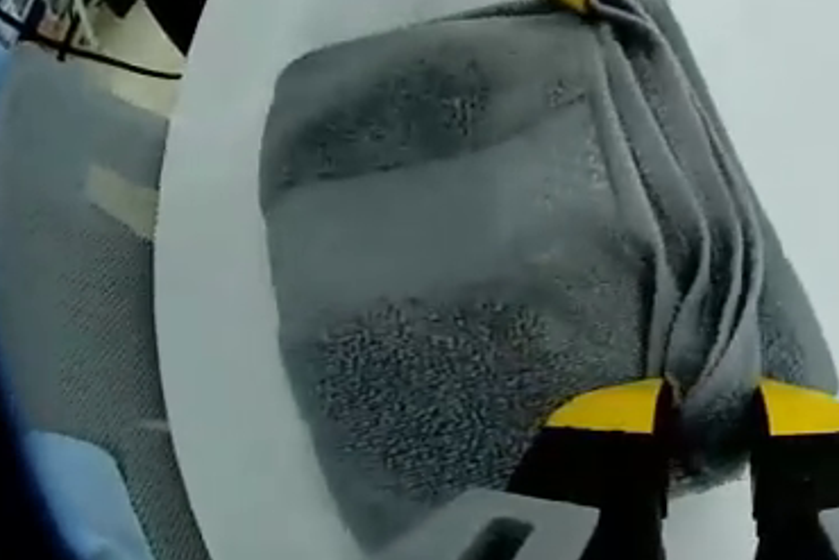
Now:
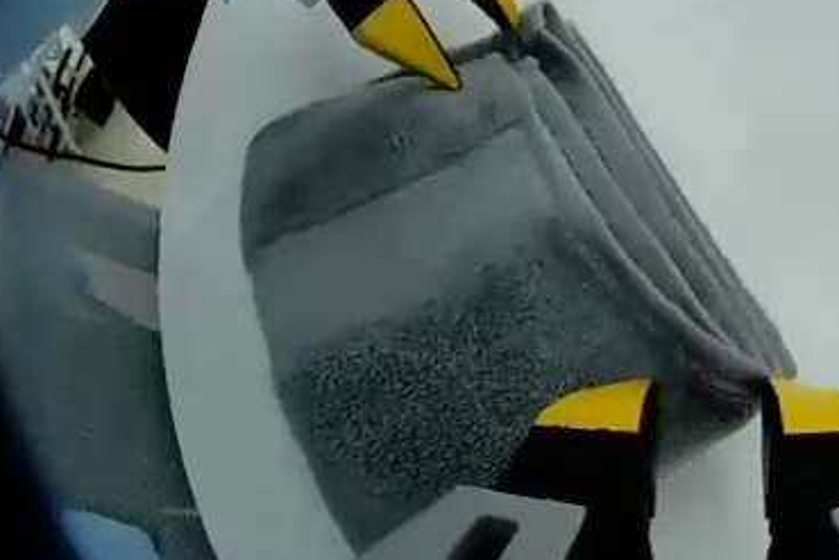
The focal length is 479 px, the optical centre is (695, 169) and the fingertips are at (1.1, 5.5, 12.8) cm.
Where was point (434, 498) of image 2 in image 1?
[450, 498]
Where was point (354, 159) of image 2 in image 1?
[401, 113]
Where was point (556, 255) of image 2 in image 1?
[606, 250]
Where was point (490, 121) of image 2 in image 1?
[556, 92]
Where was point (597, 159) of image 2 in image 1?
[666, 150]
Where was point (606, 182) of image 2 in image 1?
[682, 178]
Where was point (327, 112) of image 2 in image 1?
[377, 53]
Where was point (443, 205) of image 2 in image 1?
[492, 177]
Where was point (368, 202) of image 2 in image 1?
[412, 164]
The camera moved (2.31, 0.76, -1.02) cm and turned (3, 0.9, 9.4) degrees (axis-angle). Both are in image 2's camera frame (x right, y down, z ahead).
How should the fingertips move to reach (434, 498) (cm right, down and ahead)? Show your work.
In image 1: (450, 498)
Lens distortion: large, but it has little effect on this depth
Without the rotation = (450, 498) rotated by (-3, -0.9, -9.4) degrees = (492, 578)
Shift in y = 578 - 498 = 80 px
Pixels from centre = 578 - 169 = 409 px
Depth = (focal length × move down - pixels from centre × move ahead) / shift = (479 × 0.76 - 409 × (-1.02)) / 80 = (364.04 - (-417.18)) / 80 = 781.22 / 80 = 9.8 cm
Right of the camera ≈ -7.5 cm
Down from the camera ≈ 9.5 cm
Offset = (right, down, depth) - fingertips = (-7.5, 9.5, 9.8) - (1.1, 5.5, 12.8) = (-8.6, 4.0, -3.0) cm
Between the fingers? no
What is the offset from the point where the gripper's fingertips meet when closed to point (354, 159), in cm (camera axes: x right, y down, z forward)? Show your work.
In image 1: (401, 113)
Lens distortion: too large to triangulate
Estimated depth ≈ 14.3 cm
Right of the camera ≈ -12.5 cm
Down from the camera ≈ -0.3 cm
Offset = (right, down, depth) - fingertips = (-12.5, -0.3, 14.3) - (1.1, 5.5, 12.8) = (-13.6, -5.8, 1.5) cm
Between the fingers? no
